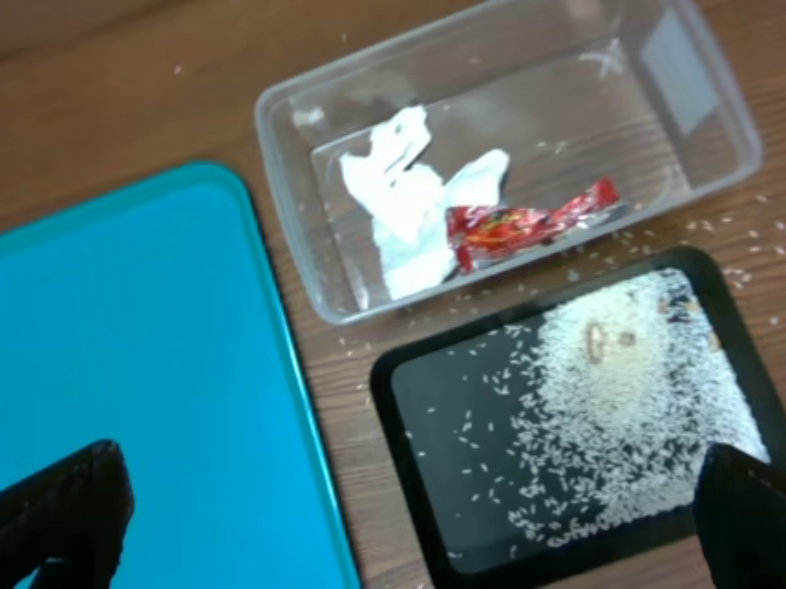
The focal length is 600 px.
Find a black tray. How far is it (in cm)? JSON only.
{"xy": [443, 425], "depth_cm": 46.7}
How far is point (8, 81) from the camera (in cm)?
58.9
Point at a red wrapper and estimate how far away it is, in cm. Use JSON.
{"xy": [534, 220], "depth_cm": 46.6}
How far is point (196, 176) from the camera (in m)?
0.526
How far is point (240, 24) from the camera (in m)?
0.565
